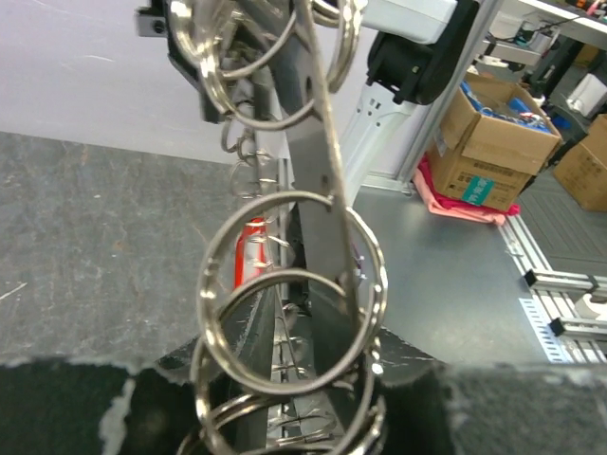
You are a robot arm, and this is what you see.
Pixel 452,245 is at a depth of 33.6 inches.
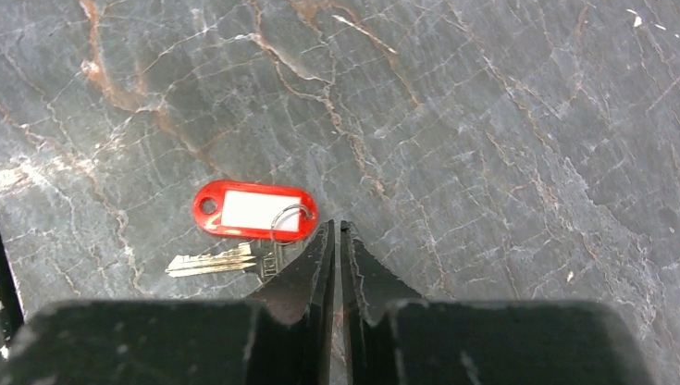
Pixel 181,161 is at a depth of 6.2 inches.
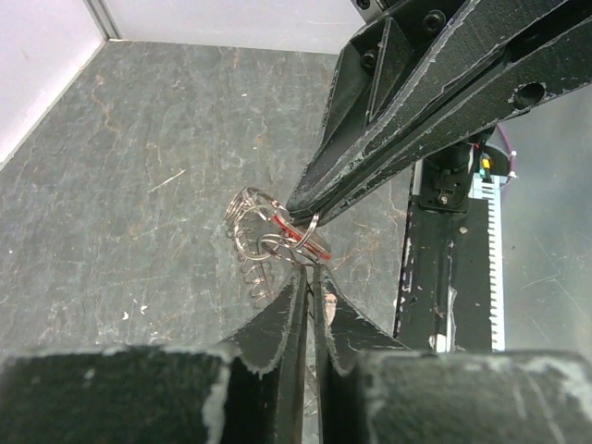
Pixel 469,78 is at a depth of 4.6 inches.
